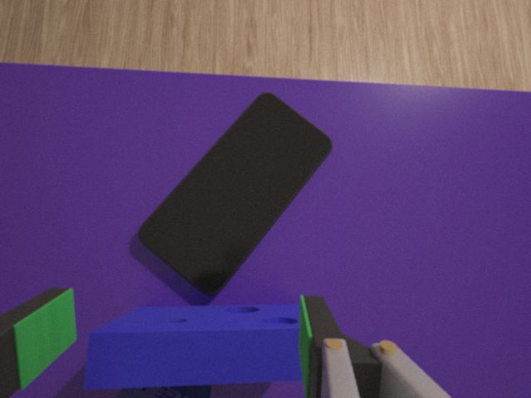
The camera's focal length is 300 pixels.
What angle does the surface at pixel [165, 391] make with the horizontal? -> 90°.
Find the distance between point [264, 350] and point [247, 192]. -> 12 centimeters.
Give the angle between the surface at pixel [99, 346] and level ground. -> 0°.
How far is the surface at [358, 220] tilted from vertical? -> 90°.
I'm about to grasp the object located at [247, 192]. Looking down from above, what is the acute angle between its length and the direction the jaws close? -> 53°.
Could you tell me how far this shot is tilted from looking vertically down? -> 12°.
